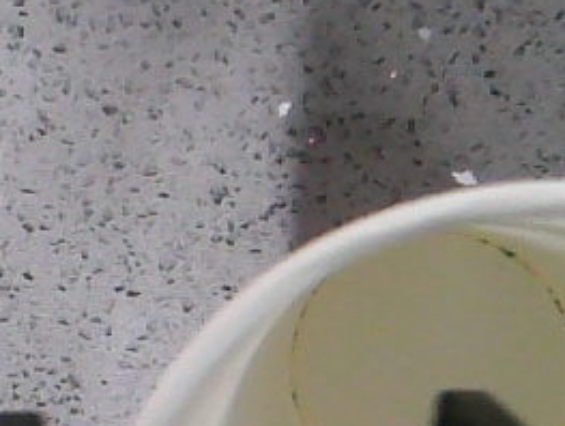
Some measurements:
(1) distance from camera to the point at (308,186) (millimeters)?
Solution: about 229 mm
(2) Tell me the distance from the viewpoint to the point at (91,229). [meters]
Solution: about 0.230 m
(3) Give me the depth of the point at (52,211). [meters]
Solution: about 0.230 m
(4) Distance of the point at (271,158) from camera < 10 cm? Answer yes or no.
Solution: no
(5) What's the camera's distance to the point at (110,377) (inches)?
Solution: about 9.1 in
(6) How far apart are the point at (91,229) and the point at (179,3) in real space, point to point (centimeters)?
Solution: about 5.2 cm
